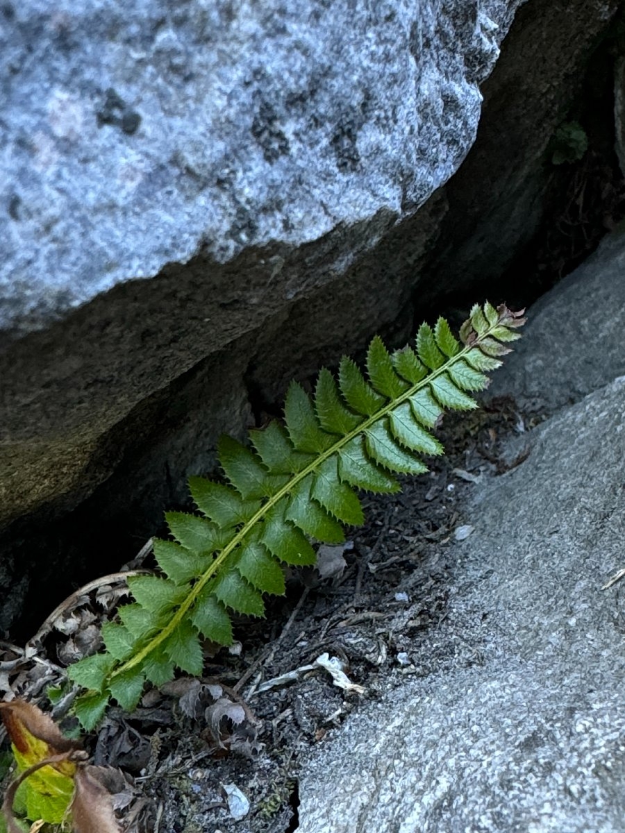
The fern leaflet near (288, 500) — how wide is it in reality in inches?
1.5 in.

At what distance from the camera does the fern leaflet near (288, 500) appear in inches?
11.2 in.

